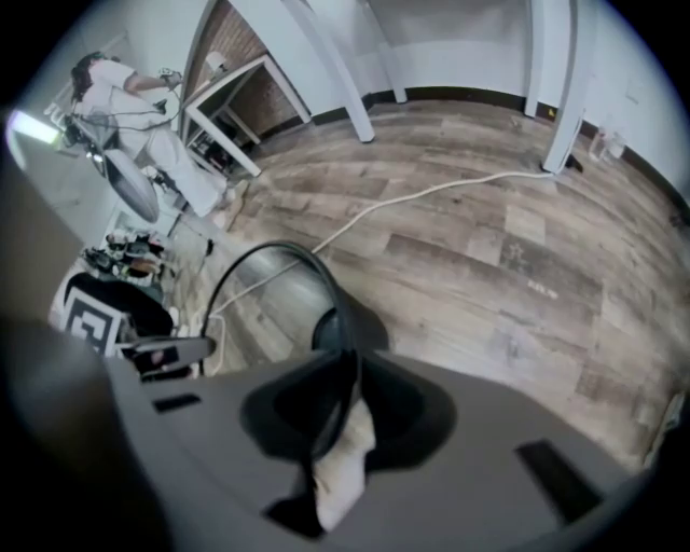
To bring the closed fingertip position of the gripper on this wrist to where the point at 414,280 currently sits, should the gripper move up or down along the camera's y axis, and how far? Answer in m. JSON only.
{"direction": "up", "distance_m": 0.031}

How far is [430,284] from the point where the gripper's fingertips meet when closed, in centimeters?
30.1

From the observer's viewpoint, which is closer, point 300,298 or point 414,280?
point 414,280

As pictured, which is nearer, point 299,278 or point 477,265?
point 477,265

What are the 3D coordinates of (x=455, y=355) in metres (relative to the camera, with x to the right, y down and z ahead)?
(0.212, 0.168, 0.266)

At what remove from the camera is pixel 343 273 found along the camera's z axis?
43.7 cm

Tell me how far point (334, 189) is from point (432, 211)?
14.94 inches

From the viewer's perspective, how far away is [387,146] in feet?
1.891

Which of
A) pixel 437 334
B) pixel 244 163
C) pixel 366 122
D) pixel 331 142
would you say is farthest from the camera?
pixel 244 163

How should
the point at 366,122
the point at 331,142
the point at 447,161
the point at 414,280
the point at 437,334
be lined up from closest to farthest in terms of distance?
the point at 437,334 < the point at 414,280 < the point at 447,161 < the point at 366,122 < the point at 331,142

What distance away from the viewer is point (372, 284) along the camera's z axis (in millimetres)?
393

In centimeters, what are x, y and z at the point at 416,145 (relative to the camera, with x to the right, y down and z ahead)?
(26.7, -50.0, 51.5)

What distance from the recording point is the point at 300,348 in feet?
1.323

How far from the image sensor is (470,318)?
279 millimetres

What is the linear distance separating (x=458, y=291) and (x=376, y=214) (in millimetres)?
308

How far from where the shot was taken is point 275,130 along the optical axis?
1467 millimetres

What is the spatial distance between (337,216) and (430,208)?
0.954ft

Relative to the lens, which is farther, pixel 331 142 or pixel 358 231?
pixel 331 142

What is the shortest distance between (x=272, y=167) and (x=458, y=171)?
1.184 metres

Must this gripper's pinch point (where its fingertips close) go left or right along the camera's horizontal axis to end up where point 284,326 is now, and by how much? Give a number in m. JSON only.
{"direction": "left", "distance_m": 0.188}

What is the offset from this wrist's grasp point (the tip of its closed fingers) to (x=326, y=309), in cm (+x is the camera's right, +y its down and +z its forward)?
(-5.4, 5.0, 31.0)

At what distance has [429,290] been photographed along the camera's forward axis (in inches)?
13.16

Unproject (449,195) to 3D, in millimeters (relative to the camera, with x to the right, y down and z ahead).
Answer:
(284, -215, 392)

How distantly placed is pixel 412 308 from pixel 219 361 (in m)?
0.767

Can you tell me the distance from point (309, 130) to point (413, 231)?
1.300m

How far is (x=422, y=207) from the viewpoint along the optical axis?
1.356 feet

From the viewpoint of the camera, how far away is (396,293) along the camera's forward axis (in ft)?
1.187
